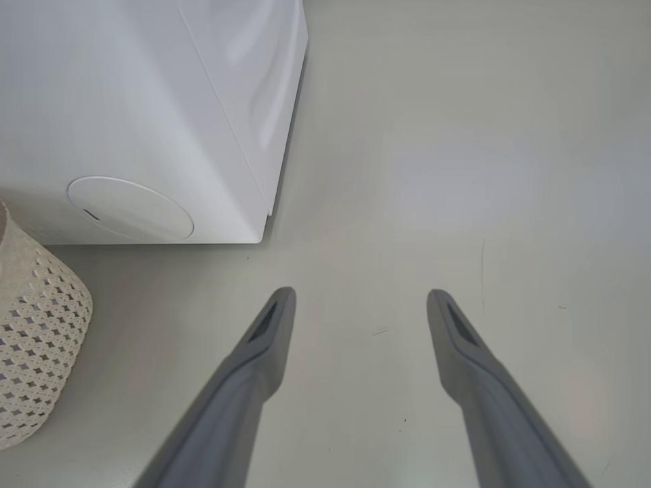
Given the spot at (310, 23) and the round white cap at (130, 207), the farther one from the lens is the spot at (310, 23).
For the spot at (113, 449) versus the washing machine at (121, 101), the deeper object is the spot at (113, 449).
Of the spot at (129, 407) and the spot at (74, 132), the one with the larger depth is the spot at (129, 407).
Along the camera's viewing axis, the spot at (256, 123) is 0.332 metres out.
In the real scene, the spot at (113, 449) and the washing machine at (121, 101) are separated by 0.292 metres, point to point.
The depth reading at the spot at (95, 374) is 0.341 metres.
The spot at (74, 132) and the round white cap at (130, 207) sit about 0.089 metres from each other.
